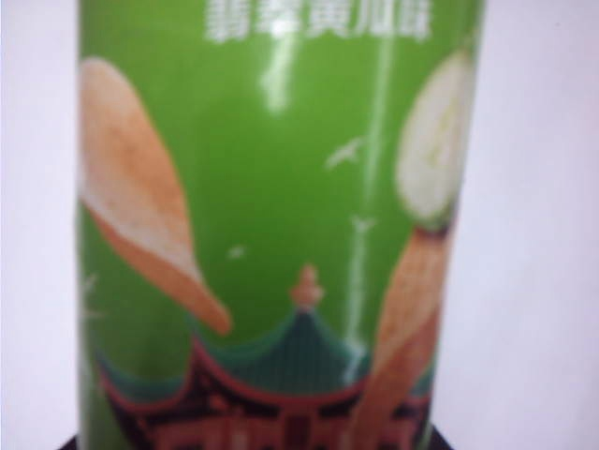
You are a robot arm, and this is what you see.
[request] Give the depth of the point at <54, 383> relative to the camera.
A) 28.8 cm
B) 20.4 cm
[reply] B) 20.4 cm
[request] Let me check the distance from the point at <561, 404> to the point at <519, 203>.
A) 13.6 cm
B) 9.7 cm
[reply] B) 9.7 cm
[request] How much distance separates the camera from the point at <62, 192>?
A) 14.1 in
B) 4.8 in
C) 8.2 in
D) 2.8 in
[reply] C) 8.2 in
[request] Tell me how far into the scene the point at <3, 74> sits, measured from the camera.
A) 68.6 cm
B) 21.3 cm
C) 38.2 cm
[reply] B) 21.3 cm
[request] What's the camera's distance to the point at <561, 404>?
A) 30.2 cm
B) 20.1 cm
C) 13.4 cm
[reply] B) 20.1 cm
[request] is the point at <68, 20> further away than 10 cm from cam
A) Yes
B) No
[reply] A) Yes
